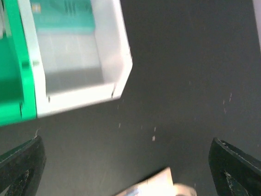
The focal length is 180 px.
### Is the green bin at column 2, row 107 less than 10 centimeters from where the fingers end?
Nope

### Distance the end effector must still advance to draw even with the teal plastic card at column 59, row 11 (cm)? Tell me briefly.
Close to 20.9 centimeters.

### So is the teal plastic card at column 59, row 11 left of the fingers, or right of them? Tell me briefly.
Left, as far as I can tell.

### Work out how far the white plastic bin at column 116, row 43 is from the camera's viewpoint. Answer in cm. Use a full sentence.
The white plastic bin at column 116, row 43 sits about 24.4 centimeters away.

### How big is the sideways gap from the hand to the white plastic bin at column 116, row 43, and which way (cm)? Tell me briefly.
1.6 centimeters left or so.

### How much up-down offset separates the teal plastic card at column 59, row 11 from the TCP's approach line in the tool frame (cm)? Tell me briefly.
Nudge it 5.7 centimeters up.

